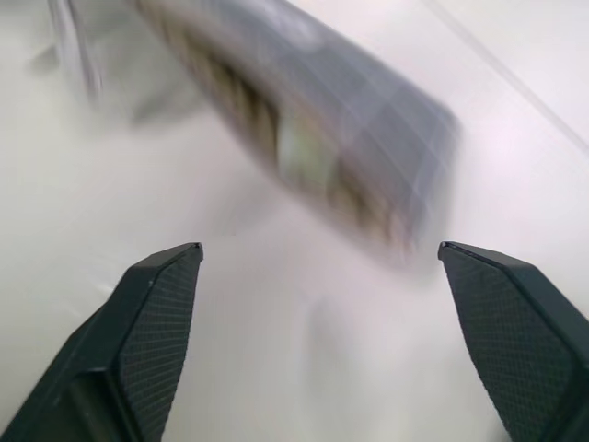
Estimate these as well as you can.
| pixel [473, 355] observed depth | 84 millimeters |
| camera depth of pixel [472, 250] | 89 millimeters |
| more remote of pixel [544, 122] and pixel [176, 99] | Pixel [544, 122] |
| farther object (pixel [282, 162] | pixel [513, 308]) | Pixel [282, 162] |
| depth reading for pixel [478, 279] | 84 millimeters |
